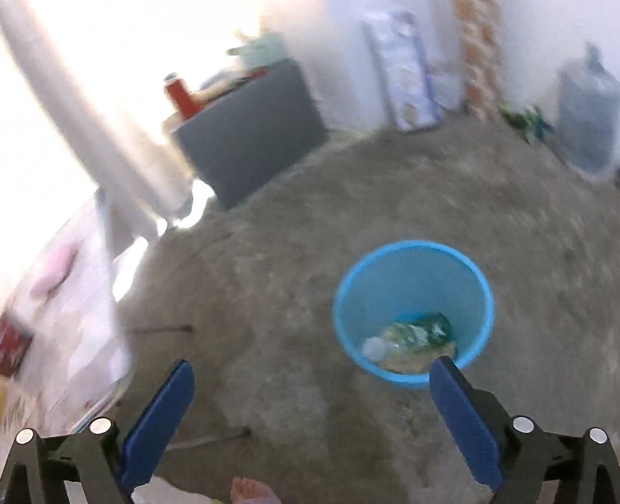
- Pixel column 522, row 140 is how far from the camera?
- 91.3 centimetres.
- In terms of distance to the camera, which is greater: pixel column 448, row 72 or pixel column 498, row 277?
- Pixel column 448, row 72.
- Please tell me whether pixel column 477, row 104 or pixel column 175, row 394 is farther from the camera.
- Pixel column 477, row 104.
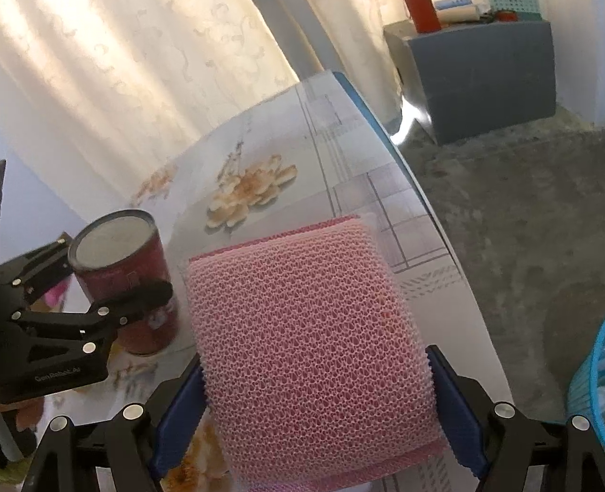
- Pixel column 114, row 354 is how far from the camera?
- 26.5 centimetres.
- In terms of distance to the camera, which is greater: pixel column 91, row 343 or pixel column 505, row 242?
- Pixel column 505, row 242.
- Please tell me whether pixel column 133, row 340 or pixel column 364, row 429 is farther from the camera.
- Pixel column 133, row 340.
